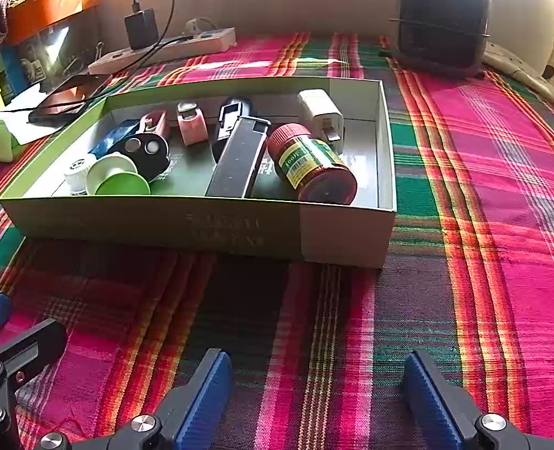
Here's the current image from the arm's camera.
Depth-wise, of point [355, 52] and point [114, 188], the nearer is point [114, 188].
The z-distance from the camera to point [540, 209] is 169 millimetres.
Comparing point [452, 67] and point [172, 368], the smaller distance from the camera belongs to point [172, 368].
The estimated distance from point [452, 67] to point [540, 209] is 247 millimetres.
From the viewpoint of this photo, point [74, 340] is 134 millimetres away.
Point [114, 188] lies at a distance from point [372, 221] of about 128 millimetres.
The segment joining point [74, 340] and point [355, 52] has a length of 454 millimetres.
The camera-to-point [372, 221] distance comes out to 129 millimetres.
